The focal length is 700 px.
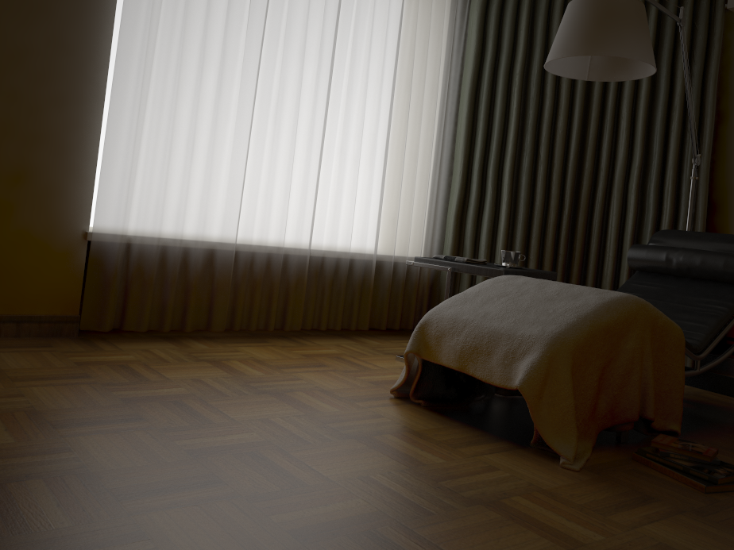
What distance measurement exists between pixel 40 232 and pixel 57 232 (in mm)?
72

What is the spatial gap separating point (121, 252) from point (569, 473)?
6.95 feet

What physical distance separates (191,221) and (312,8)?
1319 mm

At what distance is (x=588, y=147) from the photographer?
4263 mm

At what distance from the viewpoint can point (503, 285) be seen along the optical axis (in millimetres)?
2748

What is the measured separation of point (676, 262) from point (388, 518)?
2225 millimetres

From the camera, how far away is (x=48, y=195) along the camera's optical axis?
3040mm

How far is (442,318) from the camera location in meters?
2.60

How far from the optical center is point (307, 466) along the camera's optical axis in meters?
1.92

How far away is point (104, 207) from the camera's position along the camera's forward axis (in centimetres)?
312

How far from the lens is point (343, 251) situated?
3969 millimetres

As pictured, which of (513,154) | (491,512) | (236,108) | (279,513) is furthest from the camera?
(513,154)

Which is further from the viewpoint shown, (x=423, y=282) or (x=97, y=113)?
(x=423, y=282)

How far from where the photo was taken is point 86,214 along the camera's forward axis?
315 centimetres

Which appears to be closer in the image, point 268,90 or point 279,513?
point 279,513

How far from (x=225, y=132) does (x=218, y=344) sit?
1042 millimetres

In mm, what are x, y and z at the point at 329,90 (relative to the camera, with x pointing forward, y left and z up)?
(3753, 206, 1005)

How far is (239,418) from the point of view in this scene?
2269 mm

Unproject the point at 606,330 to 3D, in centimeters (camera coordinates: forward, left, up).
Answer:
(237, -80, -18)

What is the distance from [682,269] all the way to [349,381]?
5.33 ft

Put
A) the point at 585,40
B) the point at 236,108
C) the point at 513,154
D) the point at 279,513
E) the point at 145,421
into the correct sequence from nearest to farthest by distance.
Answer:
the point at 279,513, the point at 145,421, the point at 585,40, the point at 236,108, the point at 513,154

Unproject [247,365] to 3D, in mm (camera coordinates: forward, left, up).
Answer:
(3028, 508, -381)

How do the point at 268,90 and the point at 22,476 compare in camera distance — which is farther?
the point at 268,90
